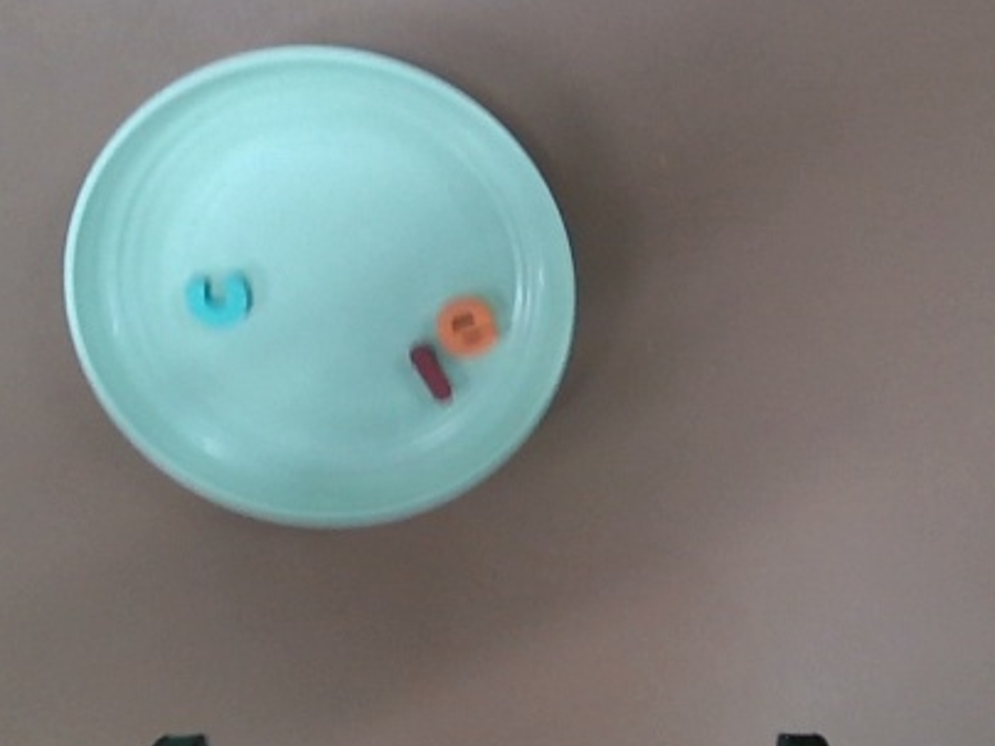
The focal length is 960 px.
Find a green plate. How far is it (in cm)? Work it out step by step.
Location: (321, 114)
Endpoints: (65, 286), (575, 286)
Apparent size = 575 - 65 = 510 px
Real size ≈ 19.7 cm
Distance = focal length × real size / apparent size = 960 × 19.7 / 510 = 37.1 cm
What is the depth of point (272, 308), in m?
0.395
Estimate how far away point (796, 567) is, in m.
0.500
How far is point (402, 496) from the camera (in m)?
0.423
